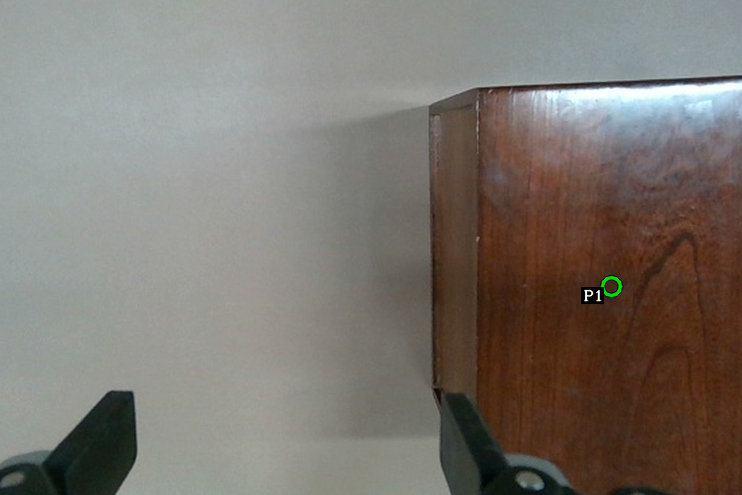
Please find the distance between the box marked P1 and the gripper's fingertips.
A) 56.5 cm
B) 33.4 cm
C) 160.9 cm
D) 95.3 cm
B
